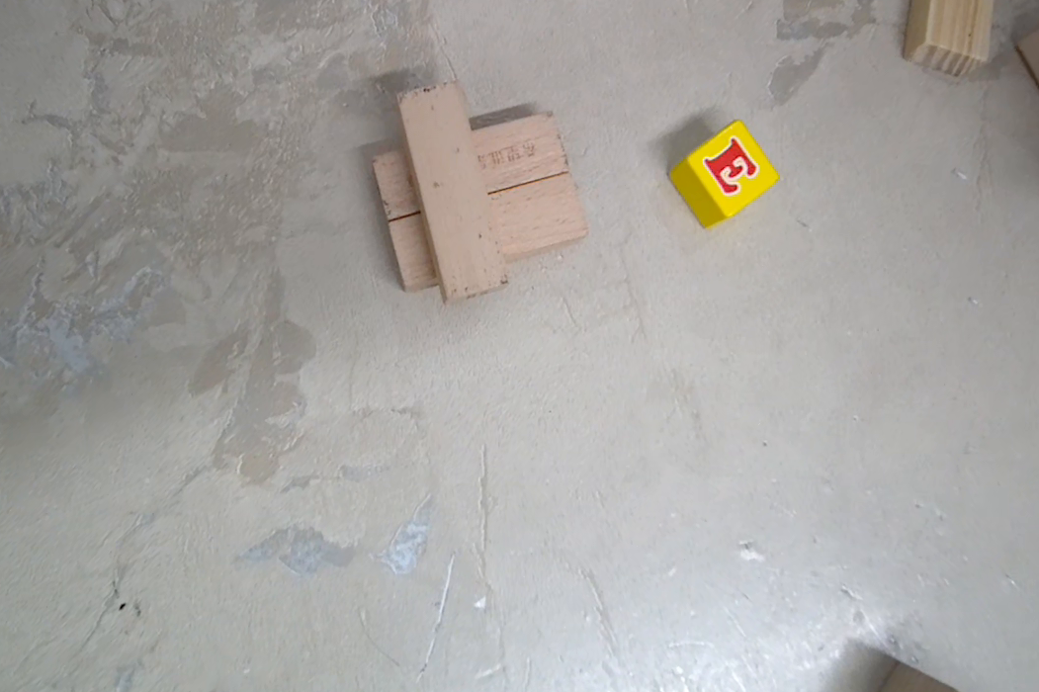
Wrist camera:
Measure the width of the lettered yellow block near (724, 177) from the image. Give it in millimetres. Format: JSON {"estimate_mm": 34}
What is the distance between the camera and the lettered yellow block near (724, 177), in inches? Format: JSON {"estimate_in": 10.4}
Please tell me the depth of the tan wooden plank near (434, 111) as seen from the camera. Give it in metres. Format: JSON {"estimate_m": 0.248}
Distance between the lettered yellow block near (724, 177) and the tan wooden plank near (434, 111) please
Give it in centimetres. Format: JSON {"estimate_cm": 11.7}
